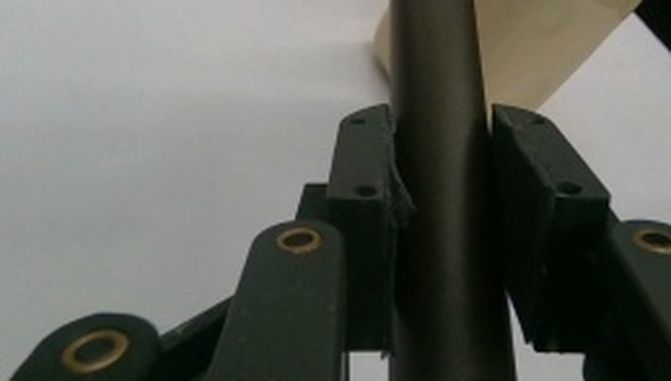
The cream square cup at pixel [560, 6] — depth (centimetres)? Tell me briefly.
22.6 cm.
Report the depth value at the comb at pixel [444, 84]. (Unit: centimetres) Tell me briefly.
Roughly 9.2 cm from the viewpoint.
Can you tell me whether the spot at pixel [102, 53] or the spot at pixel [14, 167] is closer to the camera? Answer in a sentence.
The nearer one is the spot at pixel [14, 167].
